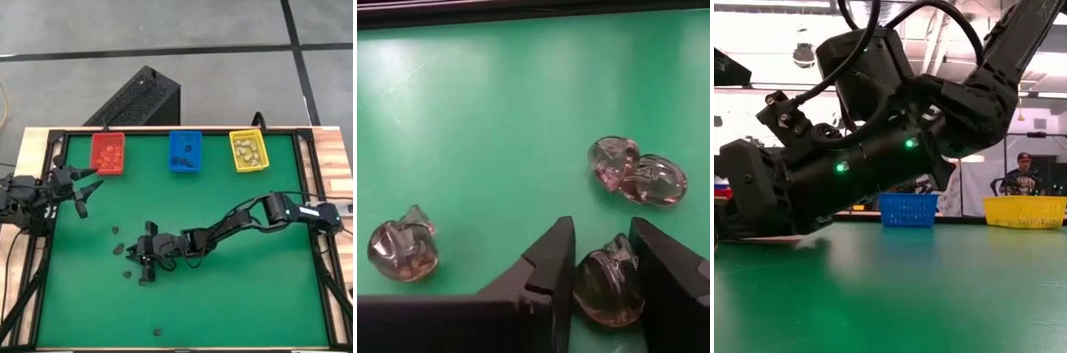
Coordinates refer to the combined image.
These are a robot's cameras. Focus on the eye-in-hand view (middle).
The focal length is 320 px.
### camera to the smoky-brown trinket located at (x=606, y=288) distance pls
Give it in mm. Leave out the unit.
86

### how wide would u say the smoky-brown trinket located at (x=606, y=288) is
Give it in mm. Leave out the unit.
19

